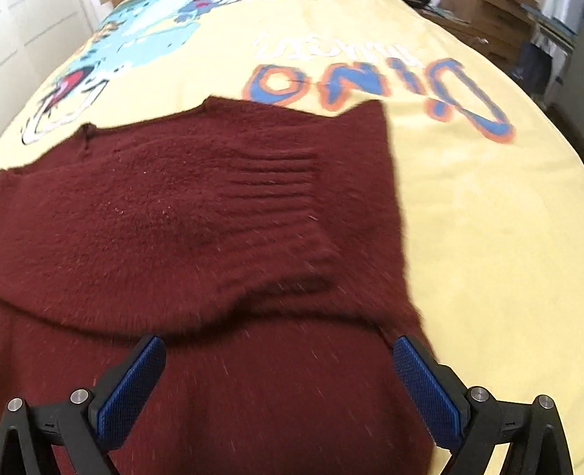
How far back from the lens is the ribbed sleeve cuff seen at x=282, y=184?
about 0.190 m
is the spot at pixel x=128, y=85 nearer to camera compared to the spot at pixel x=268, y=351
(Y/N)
N
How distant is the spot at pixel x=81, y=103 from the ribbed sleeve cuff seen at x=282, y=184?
about 0.456 m
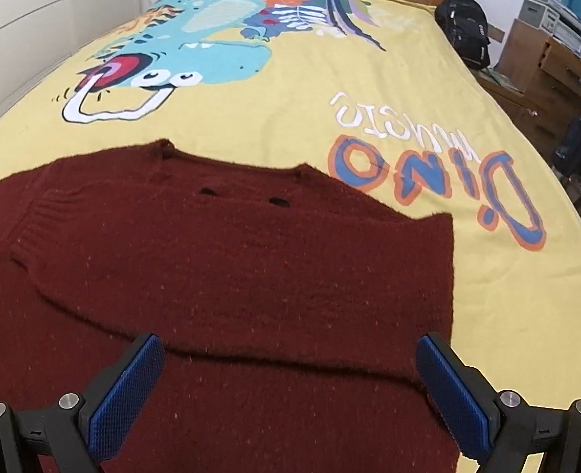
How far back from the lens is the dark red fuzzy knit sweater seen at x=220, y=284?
about 0.249 m
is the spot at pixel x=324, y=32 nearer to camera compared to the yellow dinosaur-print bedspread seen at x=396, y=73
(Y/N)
N
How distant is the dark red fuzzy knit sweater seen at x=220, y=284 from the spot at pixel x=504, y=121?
about 0.811 m
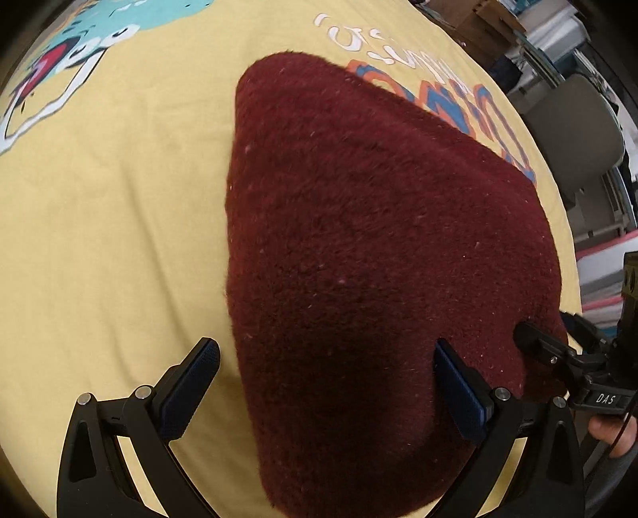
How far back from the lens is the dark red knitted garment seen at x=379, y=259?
about 0.106 m
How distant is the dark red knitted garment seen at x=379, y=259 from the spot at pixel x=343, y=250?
about 0.017 m
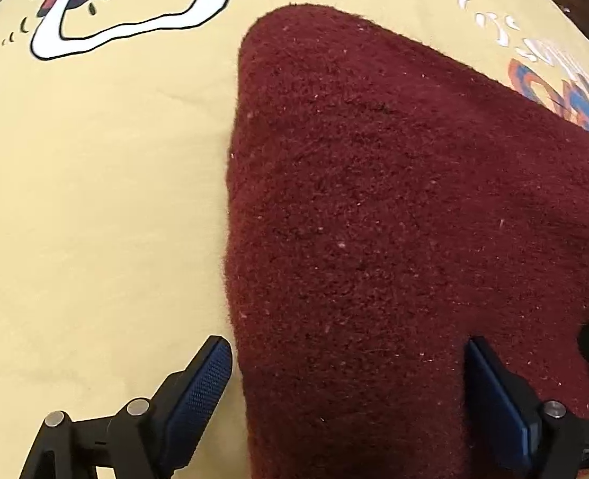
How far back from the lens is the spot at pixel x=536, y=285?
about 0.104 m
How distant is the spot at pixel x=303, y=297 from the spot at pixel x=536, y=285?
about 0.094 m
